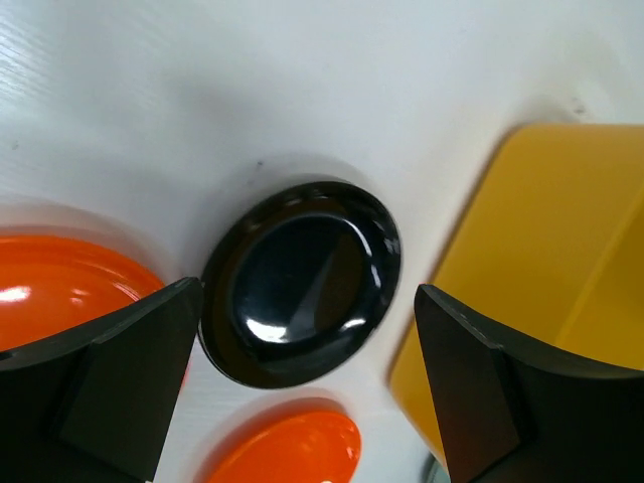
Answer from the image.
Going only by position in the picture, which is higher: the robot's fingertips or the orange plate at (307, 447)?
the robot's fingertips
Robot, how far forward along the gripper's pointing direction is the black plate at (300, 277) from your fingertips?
around 0.067 m
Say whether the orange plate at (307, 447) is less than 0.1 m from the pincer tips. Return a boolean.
false
